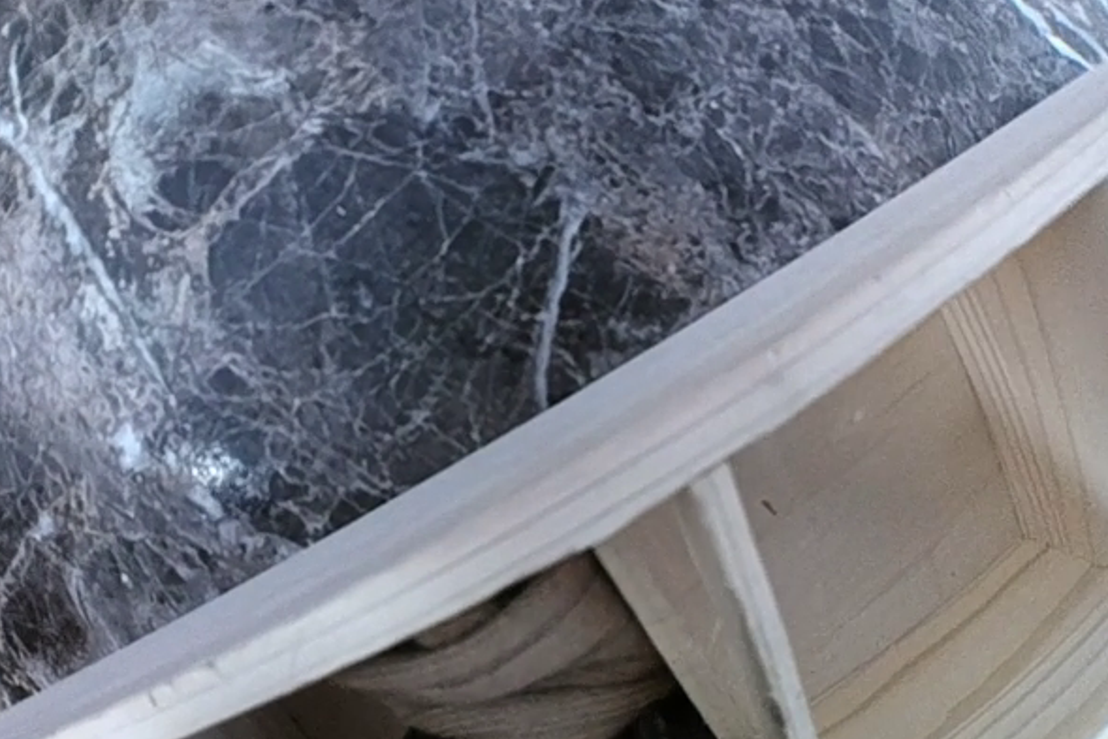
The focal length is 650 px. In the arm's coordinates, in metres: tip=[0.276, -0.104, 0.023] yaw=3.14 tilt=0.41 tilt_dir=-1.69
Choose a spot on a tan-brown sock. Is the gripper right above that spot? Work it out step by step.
Tan-brown sock: pixel (540, 679)
Going straight down, the gripper lands at: (553, 688)
Gap right in the picture ≈ -0.002 m
Gap up in the picture ≈ 0.013 m
Picture right, in the arm's axes = (cos(yaw), sin(yaw)) = (cos(3.14), sin(3.14)) = (-1.000, 0.002)
Picture up, in the arm's axes = (-sin(yaw), cos(yaw)) = (-0.002, -1.000)
Move = gap right · picture right + gap up · picture up = -0.002 · (-1.000, 0.002) + 0.013 · (-0.002, -1.000) = (0.002, -0.013) m
Target = tip + move = (0.276, -0.104) + (0.002, -0.013) = (0.278, -0.117) m
Length of the move = √(0.002² + (-0.013)²) = 0.013 m
Lined up (within 0.02 m)? 0.013 < 0.02, so yes
